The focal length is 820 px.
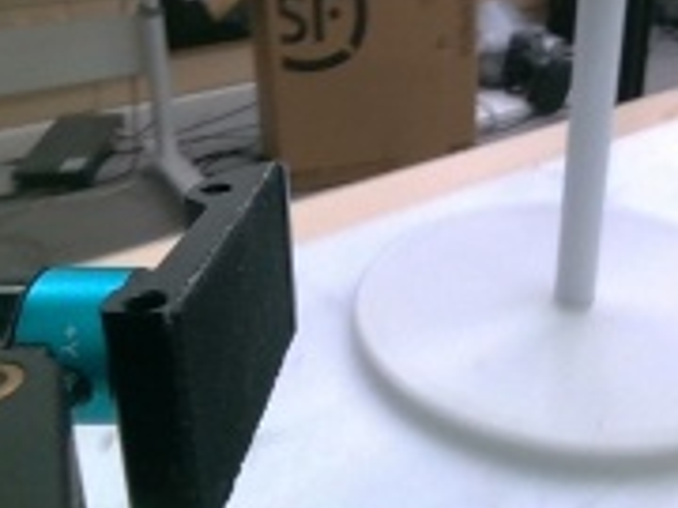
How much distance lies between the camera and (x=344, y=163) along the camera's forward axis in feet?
6.64

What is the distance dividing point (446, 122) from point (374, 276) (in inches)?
66.67

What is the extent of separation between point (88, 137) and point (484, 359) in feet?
6.92

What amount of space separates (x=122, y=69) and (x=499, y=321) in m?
1.79

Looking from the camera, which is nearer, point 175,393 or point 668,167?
point 175,393

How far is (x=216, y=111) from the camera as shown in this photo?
8.387ft

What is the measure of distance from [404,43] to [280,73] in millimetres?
303

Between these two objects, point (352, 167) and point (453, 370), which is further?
point (352, 167)

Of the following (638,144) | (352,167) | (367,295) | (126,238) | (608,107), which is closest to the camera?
(608,107)

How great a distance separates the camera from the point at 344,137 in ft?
6.52

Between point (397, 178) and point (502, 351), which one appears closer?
point (502, 351)

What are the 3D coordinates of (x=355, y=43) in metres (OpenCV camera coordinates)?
(0.043, -0.493, 1.879)

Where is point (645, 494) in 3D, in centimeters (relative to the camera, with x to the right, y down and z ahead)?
(11.0, 8.6, 28.7)

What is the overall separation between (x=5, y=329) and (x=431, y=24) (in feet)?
6.29

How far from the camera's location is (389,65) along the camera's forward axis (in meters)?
1.93

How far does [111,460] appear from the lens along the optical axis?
0.32m

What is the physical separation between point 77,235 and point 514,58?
1.37 m

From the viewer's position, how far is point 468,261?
0.41 meters

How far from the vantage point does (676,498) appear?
0.28m

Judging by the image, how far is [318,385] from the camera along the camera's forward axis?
35.2cm

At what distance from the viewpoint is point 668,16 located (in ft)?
10.64

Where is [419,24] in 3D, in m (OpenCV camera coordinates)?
(0.194, -0.547, 1.894)

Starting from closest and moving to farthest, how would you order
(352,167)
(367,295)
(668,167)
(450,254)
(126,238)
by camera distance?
(367,295) → (450,254) → (668,167) → (126,238) → (352,167)
